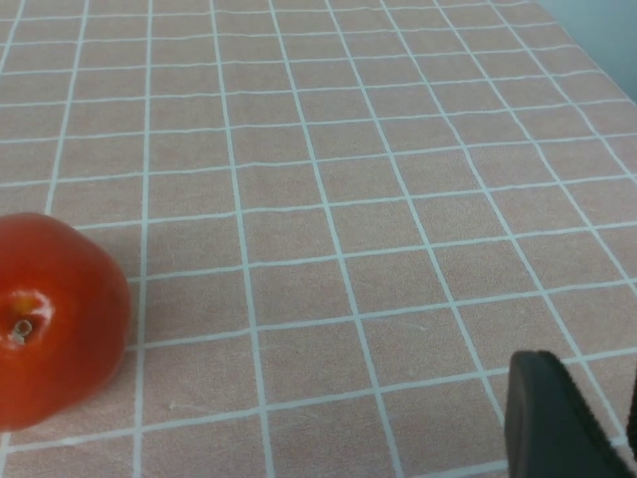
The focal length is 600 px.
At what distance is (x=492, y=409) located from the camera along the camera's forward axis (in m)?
0.247

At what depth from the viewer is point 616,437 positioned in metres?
0.241

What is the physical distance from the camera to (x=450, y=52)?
0.451 m

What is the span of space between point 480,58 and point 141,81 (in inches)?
9.57

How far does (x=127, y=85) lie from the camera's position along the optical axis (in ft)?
1.329

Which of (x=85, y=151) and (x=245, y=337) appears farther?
(x=85, y=151)

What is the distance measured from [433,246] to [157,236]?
0.462ft

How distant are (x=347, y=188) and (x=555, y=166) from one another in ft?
0.436

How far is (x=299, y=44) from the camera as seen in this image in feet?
1.471

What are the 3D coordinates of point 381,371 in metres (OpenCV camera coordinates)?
(0.027, 0.057, 0.257)

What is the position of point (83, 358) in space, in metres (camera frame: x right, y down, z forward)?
(-0.077, 0.039, 0.204)

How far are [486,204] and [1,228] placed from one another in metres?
0.238

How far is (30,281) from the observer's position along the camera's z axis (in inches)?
7.67

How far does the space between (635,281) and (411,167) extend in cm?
13.7

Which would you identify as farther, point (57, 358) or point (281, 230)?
point (281, 230)

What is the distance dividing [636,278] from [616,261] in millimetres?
13

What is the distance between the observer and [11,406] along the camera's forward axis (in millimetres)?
197

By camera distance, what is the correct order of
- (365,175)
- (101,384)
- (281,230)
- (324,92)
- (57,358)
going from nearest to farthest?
(57,358), (101,384), (281,230), (365,175), (324,92)

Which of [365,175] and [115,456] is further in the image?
[365,175]

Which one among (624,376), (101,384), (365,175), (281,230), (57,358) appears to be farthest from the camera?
(365,175)

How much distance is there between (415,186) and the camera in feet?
1.127

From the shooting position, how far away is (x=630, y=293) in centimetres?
29.7

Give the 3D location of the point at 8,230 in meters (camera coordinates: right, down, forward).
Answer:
(-0.104, -0.003, 0.210)
